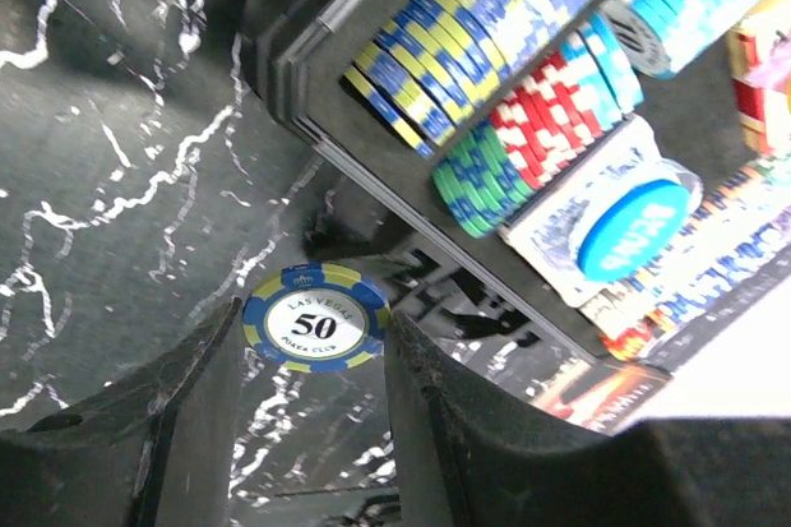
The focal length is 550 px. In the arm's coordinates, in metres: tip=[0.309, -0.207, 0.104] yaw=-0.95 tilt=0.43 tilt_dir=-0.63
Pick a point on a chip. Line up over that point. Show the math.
Chip: at (317, 311)
Where the gripper would land: (311, 309)
Error right in the image ≈ 0.000 m
Error up in the image ≈ 0.004 m
Image right, in the arm's axes = (cos(yaw), sin(yaw)) = (cos(-0.95), sin(-0.95)) = (0.582, -0.813)
Image up, in the arm's axes = (-sin(yaw), cos(yaw)) = (0.813, 0.582)
Move = error right * image right + error up * image up = 0.000 * (0.582, -0.813) + 0.004 * (0.813, 0.582) = (0.003, 0.002) m
Target = tip + move = (0.309, -0.207) + (0.003, 0.002) = (0.312, -0.205) m
Distance to move = sqrt(0.003^2 + 0.002^2) = 0.004 m
Already lined up (within 0.02 m)? 0.004 < 0.02, so yes
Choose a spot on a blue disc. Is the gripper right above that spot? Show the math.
Blue disc: at (639, 222)
Where the gripper would land: (311, 309)
Error right in the image ≈ 0.142 m
Error up in the image ≈ -0.024 m (measured parallel to the ground, though from here the point appears above the landing spot)
Image right, in the arm's axes = (cos(yaw), sin(yaw)) = (cos(-0.95), sin(-0.95)) = (0.582, -0.813)
Image up, in the arm's axes = (-sin(yaw), cos(yaw)) = (0.813, 0.582)
Move = error right * image right + error up * image up = 0.142 * (0.582, -0.813) + (-0.024) * (0.813, 0.582) = (0.063, -0.129) m
Target = tip + move = (0.309, -0.207) + (0.063, -0.129) = (0.372, -0.336) m
Distance to move = sqrt(0.063^2 + (-0.129)^2) = 0.144 m
Lined up (within 0.02 m)? 0.144 >= 0.02, so no
